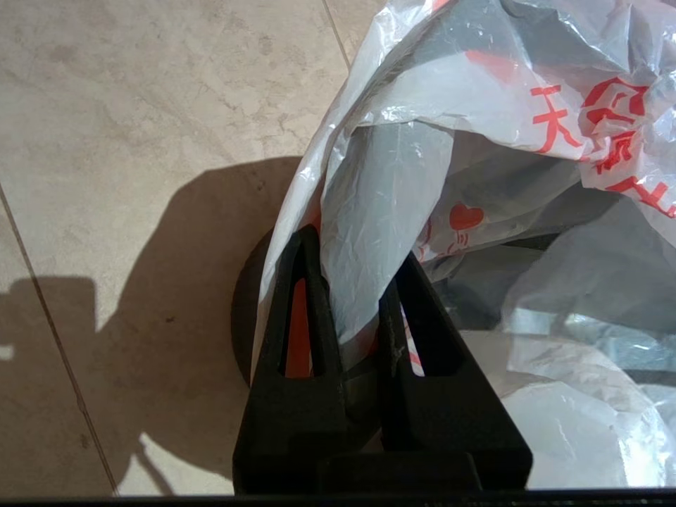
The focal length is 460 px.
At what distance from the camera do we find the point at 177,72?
370mm

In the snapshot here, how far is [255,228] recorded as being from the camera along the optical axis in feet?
1.246

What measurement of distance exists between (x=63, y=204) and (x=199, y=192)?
10.0cm

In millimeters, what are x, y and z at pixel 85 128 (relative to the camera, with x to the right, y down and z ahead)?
(-191, -95, 334)

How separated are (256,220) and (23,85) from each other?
0.198 metres

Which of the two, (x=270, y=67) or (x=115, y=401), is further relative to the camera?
(x=270, y=67)

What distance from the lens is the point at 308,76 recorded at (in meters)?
0.421

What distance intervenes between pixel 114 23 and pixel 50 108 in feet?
0.291

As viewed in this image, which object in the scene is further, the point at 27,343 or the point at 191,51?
the point at 191,51

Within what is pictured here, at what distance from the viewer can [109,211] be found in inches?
13.11

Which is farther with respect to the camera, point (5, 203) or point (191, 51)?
point (191, 51)

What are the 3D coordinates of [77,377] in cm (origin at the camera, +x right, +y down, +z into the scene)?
(-18.5, 8.8, 30.9)

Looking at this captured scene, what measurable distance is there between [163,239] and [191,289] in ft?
0.144

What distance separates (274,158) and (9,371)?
0.255 meters

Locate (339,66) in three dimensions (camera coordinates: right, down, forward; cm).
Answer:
(0.1, -17.7, 43.7)

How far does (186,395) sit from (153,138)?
0.663ft

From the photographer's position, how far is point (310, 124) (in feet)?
1.361

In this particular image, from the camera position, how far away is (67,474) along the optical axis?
11.79 inches

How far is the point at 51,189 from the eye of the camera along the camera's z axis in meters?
0.319

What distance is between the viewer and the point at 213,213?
0.366m

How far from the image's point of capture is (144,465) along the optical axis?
320 mm
